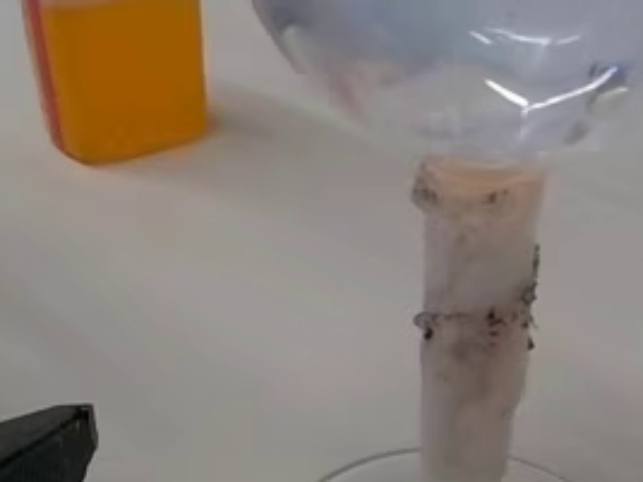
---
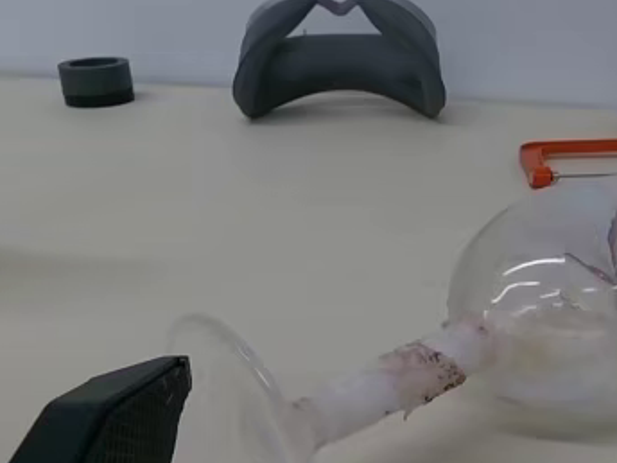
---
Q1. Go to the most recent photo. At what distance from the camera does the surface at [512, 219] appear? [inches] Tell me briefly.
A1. 8.9 inches from the camera.

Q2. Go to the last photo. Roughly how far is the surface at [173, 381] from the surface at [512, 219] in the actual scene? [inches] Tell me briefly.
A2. Approximately 6.2 inches.

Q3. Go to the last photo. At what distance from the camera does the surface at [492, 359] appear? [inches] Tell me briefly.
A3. Estimated at 8.2 inches.

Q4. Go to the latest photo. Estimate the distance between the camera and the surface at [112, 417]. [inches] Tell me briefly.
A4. Roughly 2.9 inches.

